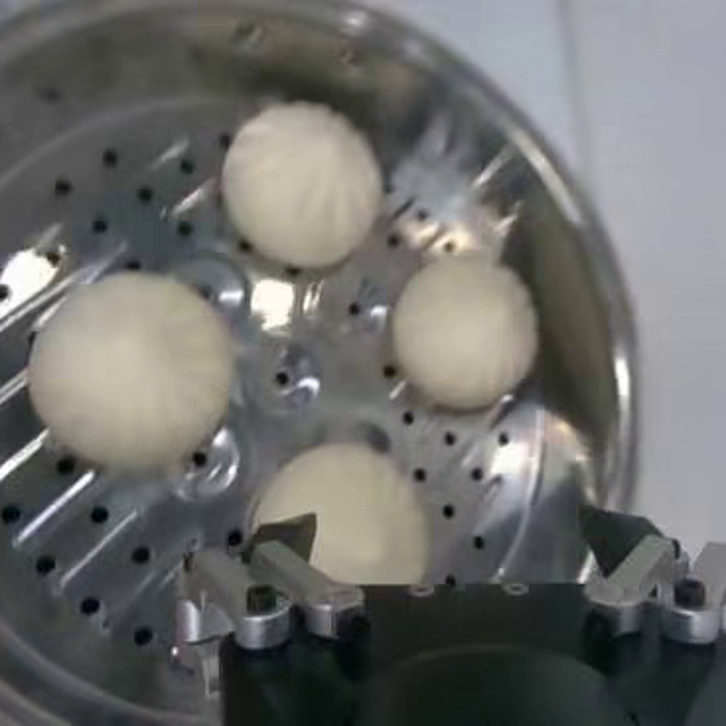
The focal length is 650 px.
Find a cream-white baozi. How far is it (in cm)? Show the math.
Location: (131, 363)
Opposite edges: (108, 464), (155, 274)
Size in pixels = √((155 - 108)² + (464 - 274)²) = 196 px
Physical size ≈ 7.3 cm
Distance from the camera = focal length × physical size / size in pixels = 650 × 7.3 / 196 = 24.2 cm
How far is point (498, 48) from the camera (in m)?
0.58
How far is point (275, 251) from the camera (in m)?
0.30
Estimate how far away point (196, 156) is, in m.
0.31
